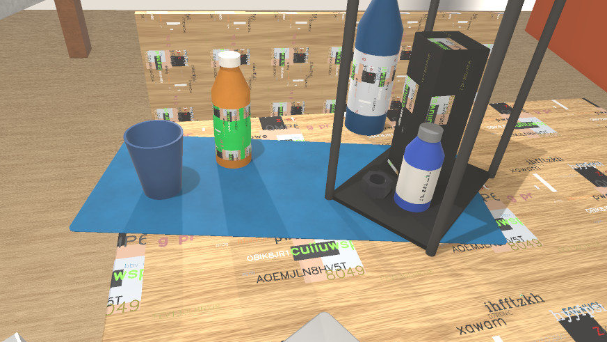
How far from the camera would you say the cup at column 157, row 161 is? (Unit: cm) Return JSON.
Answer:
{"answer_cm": 53.0}
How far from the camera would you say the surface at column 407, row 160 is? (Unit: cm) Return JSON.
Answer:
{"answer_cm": 54.6}
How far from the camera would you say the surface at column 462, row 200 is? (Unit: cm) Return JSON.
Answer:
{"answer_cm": 60.5}
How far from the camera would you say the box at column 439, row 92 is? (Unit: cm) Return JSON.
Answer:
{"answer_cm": 53.0}
